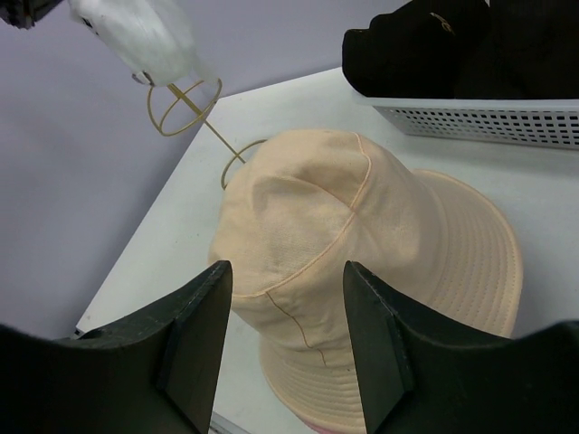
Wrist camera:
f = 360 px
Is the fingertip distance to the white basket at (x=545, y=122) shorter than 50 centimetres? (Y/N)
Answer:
Y
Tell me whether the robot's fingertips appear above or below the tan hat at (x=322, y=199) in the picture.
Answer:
below
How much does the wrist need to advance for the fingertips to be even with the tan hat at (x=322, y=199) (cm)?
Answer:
7.7 centimetres
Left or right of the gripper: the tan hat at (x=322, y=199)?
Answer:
right
